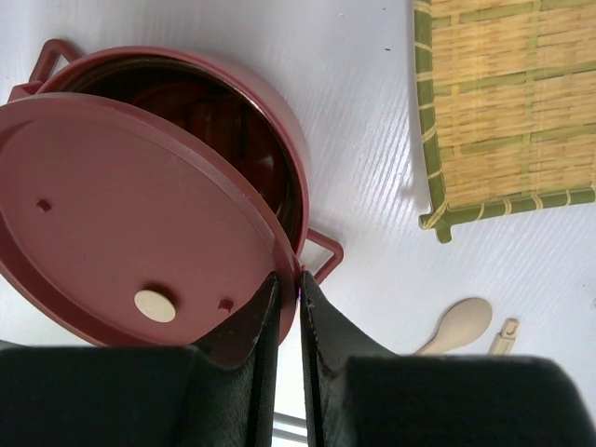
deeper object, pixel (79, 232) vs pixel (262, 66): Pixel (262, 66).
pixel (532, 237) distance to camera: 245 mm.
measured depth of pixel (168, 299): 165 mm.
pixel (95, 97) vs pixel (83, 182) farther: Pixel (83, 182).
pixel (373, 102) depth: 215 mm.
est. distance pixel (532, 237) to pixel (95, 97): 263 mm.
